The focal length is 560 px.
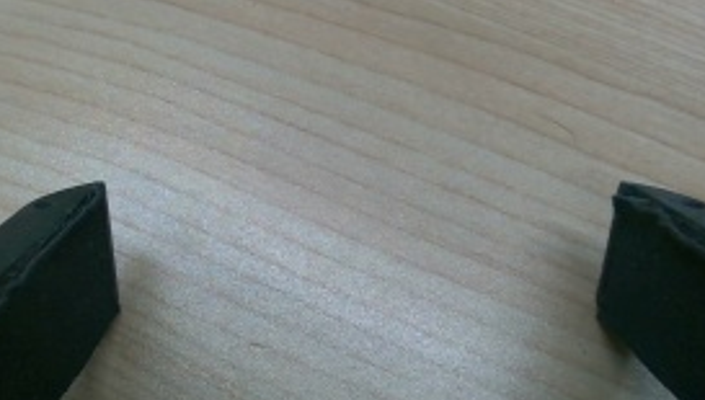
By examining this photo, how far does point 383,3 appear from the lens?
12.6 centimetres

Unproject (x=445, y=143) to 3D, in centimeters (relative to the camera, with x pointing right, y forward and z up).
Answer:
(1.8, 11.3, 1.1)

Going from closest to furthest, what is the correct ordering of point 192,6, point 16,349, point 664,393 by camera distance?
1. point 16,349
2. point 664,393
3. point 192,6

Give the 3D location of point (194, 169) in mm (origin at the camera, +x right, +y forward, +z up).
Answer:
(-31, 107, 6)

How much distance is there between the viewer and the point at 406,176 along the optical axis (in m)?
0.110

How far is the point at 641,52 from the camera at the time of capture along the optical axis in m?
0.125

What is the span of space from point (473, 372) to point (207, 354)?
4.5 centimetres

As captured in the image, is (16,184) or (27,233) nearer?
(27,233)

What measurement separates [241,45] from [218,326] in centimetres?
6.0

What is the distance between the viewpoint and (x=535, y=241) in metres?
0.107

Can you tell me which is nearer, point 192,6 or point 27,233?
point 27,233

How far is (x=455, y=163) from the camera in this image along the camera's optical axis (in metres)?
0.112

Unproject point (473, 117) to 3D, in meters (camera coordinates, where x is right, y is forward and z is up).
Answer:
(0.024, 0.116, 0.017)

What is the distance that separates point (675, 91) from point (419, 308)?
73mm

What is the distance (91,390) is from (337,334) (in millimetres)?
42

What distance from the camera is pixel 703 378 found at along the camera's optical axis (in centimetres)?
7.2

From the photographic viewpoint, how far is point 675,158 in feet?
0.378

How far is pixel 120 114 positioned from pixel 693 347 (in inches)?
4.07

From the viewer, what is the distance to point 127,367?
9.3cm

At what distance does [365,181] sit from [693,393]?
0.060 metres

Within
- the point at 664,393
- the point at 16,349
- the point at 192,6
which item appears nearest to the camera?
the point at 16,349

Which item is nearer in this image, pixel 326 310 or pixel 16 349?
pixel 16 349

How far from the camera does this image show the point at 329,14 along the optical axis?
0.124 meters
